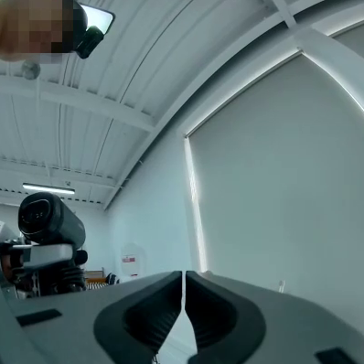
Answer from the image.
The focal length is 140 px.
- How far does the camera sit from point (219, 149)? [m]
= 1.38
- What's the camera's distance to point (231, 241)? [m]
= 1.03
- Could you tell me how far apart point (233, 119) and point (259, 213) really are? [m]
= 0.96
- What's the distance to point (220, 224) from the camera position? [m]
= 1.15
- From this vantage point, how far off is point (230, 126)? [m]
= 1.34
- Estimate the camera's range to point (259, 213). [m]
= 0.92
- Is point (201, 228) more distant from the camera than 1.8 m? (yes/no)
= No
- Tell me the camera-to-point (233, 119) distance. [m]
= 1.33
